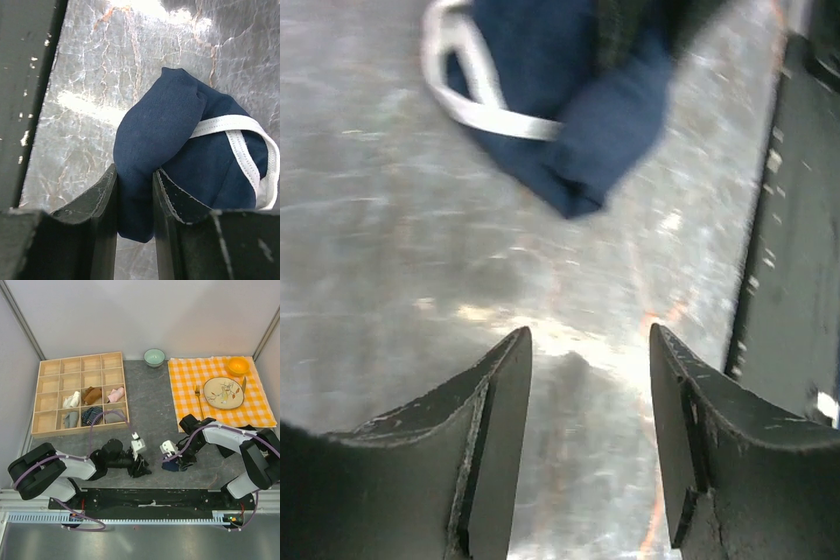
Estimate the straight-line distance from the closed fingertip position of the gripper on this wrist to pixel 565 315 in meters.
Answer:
0.03

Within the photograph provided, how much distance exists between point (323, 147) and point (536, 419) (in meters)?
0.12

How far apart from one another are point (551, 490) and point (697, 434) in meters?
0.10

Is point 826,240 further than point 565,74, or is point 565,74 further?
point 826,240

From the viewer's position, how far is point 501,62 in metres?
0.19

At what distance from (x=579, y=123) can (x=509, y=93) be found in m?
0.04

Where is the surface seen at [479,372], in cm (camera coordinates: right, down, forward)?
(-1.8, 2.1, 10.4)

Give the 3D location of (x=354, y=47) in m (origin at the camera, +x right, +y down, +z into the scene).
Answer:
(-0.078, -0.090, 0.181)

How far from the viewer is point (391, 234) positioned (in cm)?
16.7

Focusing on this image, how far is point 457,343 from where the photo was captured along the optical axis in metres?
0.17

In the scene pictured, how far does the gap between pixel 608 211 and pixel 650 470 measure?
4.19 inches

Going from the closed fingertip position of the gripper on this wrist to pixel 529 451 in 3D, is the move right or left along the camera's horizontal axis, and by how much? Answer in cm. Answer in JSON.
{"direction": "left", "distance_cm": 2.1}

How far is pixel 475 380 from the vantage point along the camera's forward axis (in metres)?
0.10

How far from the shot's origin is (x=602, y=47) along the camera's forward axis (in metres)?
0.17

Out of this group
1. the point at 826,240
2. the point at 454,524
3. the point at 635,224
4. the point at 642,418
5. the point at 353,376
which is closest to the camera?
the point at 454,524

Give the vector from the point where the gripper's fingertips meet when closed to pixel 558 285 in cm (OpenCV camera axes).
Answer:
(-1.1, -1.7, 3.2)

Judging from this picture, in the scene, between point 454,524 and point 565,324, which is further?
point 565,324

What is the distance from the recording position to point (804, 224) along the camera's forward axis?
22.9 cm

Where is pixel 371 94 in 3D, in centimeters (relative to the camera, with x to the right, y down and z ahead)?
(-7.1, -7.0, 17.8)

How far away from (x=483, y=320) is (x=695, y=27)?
0.13 m

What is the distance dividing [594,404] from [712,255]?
89mm

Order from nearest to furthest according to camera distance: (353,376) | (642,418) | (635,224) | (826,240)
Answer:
(353,376)
(642,418)
(635,224)
(826,240)

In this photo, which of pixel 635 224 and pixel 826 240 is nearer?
pixel 635 224

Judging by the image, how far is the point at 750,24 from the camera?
258 mm

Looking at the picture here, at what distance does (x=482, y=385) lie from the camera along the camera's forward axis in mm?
97

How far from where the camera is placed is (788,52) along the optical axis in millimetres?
260

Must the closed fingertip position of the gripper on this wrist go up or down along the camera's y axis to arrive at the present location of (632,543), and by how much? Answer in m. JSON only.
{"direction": "down", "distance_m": 0.077}
